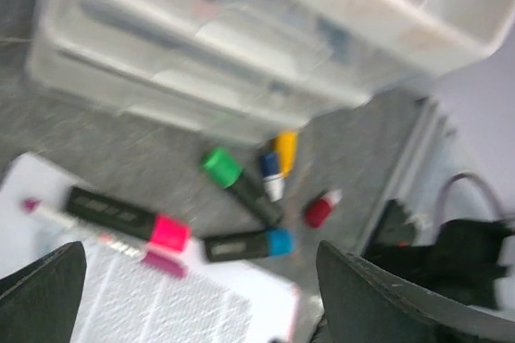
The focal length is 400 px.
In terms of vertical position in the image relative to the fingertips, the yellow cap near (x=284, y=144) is further up.
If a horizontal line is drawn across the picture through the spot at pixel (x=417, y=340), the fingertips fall above it.
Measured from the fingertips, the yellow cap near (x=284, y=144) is 30.4 cm away.
